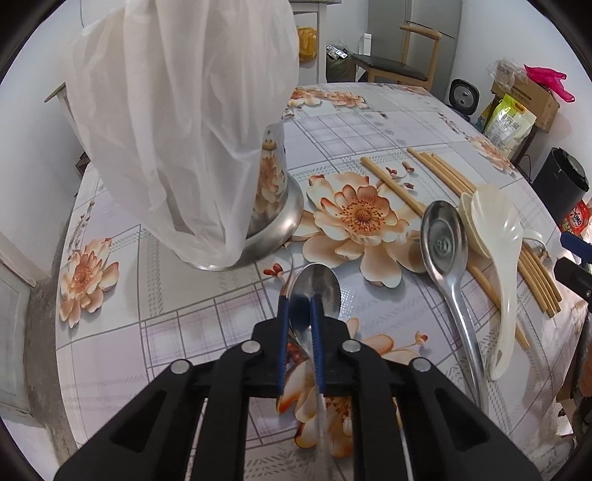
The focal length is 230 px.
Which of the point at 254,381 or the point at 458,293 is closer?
the point at 254,381

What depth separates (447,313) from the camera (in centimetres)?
12.5

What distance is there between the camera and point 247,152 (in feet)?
0.265

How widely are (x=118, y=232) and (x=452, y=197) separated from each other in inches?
13.18

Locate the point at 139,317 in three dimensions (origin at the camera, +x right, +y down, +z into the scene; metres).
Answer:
(-0.114, 0.050, 0.131)

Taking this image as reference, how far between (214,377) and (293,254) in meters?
0.105

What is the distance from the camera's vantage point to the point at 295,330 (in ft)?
0.364

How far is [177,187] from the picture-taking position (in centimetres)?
8.2

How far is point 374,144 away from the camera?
228 millimetres

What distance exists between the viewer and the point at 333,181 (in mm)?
194

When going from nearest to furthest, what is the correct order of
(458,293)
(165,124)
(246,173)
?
(165,124), (246,173), (458,293)

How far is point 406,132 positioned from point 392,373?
0.964 ft

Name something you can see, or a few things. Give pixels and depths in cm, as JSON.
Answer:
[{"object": "metal spoon", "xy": [316, 289], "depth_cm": 12.5}]

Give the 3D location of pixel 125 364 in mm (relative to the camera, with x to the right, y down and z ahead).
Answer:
(-121, 81, 111)

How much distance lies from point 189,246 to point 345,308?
0.098 meters

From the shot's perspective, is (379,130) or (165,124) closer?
(165,124)

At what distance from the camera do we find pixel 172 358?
0.384 ft

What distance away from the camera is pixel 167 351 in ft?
0.392
